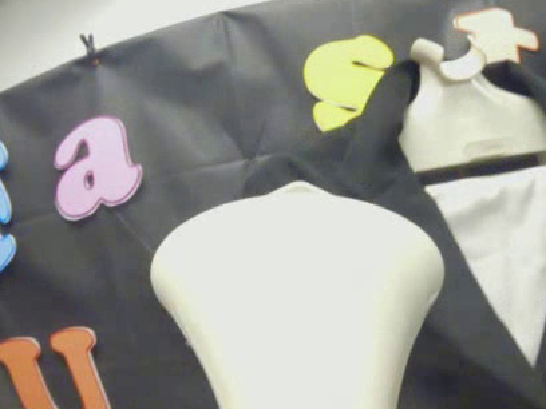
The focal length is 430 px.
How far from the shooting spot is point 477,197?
0.298 meters

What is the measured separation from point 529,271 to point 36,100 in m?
0.998

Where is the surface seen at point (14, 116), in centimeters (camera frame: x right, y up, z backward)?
(-60.9, 25.8, -85.8)

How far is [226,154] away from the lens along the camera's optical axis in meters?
0.777

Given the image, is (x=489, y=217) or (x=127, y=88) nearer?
(x=489, y=217)

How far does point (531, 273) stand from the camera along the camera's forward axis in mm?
273

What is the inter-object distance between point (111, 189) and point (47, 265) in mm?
227

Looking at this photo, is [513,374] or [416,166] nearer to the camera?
[513,374]

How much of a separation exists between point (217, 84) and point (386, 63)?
1.091ft

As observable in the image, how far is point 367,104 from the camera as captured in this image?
34.1 centimetres

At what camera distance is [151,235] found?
763 mm

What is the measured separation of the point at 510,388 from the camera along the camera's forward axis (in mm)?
222

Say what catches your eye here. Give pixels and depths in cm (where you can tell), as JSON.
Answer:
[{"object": "cream hanger", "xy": [469, 116]}, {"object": "cream plastic garment steamer", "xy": [299, 338], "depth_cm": 11.2}]

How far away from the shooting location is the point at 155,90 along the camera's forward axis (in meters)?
0.827

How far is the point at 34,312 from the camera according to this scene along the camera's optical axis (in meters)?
0.776

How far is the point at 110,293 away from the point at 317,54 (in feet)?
2.179

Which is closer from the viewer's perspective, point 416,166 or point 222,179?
point 416,166

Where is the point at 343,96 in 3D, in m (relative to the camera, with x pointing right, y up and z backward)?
(0.128, 0.238, -0.792)
